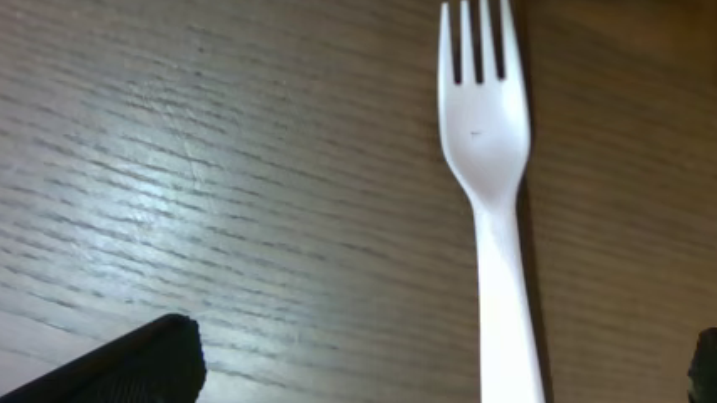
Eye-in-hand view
Query: To aim at the white fork at (486, 136), where should the TCP go, across and up or down?
Result: 13 millimetres right, then 12 millimetres up
Query: How far should the end effector advance along its axis to be level with the white fork at (486, 136)?
Result: about 77 millimetres
